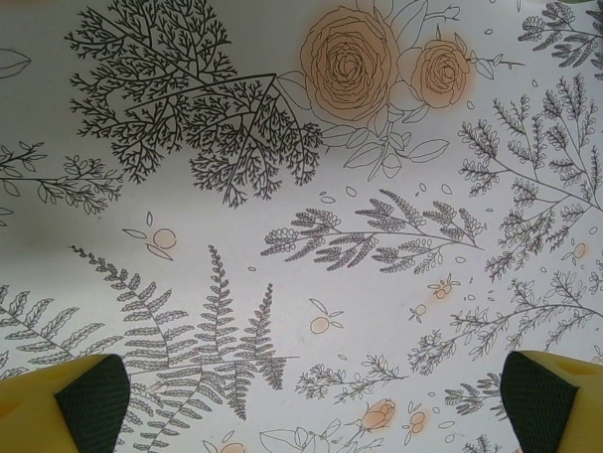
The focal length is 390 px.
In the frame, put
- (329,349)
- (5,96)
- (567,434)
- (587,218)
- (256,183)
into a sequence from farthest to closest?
(587,218), (329,349), (256,183), (5,96), (567,434)

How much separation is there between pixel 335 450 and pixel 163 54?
0.186m

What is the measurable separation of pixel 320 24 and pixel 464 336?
0.534 feet

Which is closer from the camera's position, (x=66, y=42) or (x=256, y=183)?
(x=66, y=42)

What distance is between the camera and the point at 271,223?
146 mm

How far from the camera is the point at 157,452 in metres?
0.153

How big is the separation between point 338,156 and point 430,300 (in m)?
0.086

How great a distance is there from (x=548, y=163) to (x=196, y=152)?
0.170 metres

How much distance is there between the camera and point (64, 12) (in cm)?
10.9

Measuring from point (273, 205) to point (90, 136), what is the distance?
0.063 metres

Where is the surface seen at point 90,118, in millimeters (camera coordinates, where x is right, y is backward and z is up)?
(-64, -118, 33)

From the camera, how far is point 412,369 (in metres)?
0.191

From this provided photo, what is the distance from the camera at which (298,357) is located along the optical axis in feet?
0.543

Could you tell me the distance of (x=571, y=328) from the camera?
0.758ft

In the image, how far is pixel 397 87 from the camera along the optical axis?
0.495ft

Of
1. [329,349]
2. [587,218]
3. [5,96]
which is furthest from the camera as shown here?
[587,218]

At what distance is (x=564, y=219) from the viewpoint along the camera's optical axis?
204 millimetres

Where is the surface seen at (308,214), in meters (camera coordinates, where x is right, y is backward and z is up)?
(0.003, -0.151, 0.005)

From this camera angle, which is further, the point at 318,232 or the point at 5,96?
the point at 318,232

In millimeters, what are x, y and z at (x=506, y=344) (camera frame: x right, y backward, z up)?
(114, -212, -66)

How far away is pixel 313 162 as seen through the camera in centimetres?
14.6

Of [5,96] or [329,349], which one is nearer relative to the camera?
[5,96]

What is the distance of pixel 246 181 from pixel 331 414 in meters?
0.117
